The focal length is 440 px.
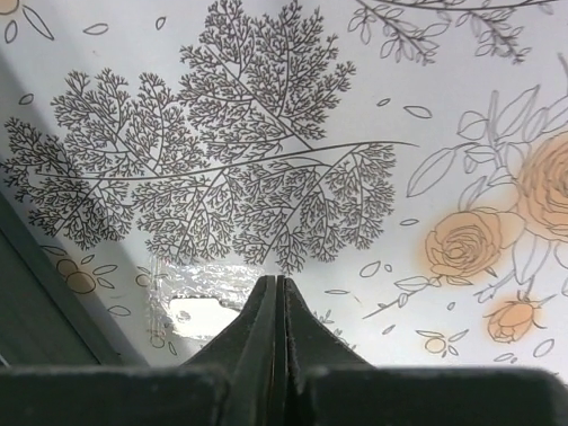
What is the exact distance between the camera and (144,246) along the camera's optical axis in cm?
15.9

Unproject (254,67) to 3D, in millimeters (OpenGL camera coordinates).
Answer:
(-9, 44, -135)

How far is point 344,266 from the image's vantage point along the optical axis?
16.0 centimetres

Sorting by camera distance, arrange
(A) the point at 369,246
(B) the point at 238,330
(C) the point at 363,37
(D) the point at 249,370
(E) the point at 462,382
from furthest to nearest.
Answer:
1. (A) the point at 369,246
2. (C) the point at 363,37
3. (B) the point at 238,330
4. (D) the point at 249,370
5. (E) the point at 462,382

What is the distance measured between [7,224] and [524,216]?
170 millimetres

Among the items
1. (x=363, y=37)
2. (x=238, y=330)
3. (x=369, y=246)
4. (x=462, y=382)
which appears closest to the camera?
(x=462, y=382)

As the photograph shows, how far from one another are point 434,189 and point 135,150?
0.327 feet

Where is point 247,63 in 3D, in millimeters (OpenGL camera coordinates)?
(-11, 45, -135)

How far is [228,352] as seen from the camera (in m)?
0.082

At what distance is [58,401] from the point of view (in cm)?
3.1

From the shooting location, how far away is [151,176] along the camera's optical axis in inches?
5.87

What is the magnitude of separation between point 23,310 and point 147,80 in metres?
0.080

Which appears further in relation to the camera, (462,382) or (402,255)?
(402,255)

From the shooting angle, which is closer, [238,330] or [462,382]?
[462,382]

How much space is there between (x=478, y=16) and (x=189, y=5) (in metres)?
0.083

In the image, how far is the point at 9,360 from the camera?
0.119 meters

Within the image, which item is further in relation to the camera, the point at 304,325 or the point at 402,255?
the point at 402,255

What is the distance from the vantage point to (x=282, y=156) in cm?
14.5

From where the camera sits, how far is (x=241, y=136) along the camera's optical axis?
0.470 feet

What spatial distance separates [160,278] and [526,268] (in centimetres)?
13.4

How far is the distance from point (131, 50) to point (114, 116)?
21 mm

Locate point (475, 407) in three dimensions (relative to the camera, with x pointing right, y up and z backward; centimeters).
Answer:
(1.4, -1.4, -3.1)

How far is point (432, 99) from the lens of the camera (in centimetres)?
13.8
